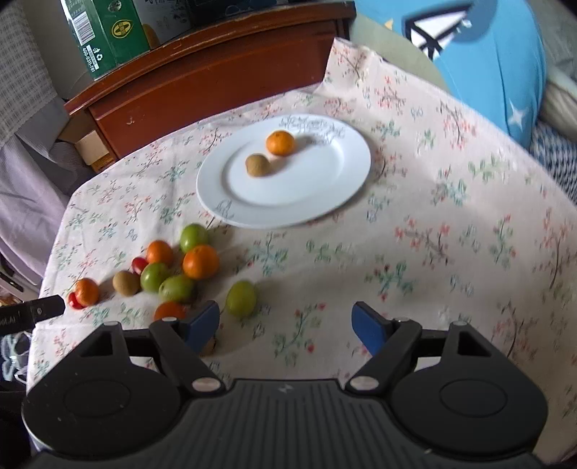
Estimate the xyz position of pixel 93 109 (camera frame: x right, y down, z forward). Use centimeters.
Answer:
(-32.3, -22.5, 32.6)

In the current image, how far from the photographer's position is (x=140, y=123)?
37.9cm

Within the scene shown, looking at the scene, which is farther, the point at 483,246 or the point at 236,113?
the point at 236,113

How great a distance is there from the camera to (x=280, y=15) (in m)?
0.287

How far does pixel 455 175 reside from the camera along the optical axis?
0.228 m

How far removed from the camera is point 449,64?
0.179 metres

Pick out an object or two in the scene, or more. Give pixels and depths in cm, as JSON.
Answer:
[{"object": "white plate", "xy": [325, 195], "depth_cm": 26.3}, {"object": "flowery cloth", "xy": [451, 202], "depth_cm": 23.4}]

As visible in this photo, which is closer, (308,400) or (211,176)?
(308,400)

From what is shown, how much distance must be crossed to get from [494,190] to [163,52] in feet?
1.465

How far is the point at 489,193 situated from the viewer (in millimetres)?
200

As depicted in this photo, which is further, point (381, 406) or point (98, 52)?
point (98, 52)

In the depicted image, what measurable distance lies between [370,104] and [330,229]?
23.4 centimetres

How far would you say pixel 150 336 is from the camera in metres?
0.080

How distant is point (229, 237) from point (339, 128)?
19.7cm

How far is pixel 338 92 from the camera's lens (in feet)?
1.274

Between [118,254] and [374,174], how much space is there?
0.319m

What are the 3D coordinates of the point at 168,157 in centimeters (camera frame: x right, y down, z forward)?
(-18.6, -13.7, 38.8)

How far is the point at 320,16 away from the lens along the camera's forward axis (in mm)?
296
